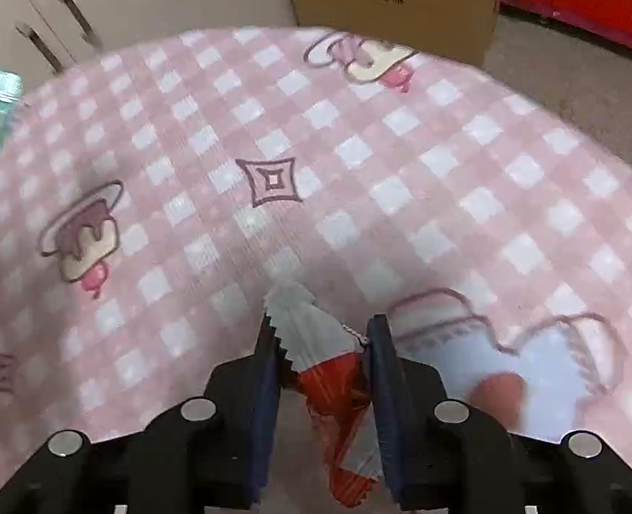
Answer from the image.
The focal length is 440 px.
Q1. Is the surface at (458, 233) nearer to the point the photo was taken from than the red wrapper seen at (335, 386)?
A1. no

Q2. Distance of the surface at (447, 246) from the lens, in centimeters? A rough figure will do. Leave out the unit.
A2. 15

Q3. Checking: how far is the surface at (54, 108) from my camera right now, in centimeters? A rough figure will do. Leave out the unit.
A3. 22

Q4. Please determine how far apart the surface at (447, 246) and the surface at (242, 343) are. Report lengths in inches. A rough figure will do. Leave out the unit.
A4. 3

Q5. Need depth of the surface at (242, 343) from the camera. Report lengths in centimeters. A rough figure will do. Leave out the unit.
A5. 15

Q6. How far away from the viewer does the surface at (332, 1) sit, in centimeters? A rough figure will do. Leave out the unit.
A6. 86

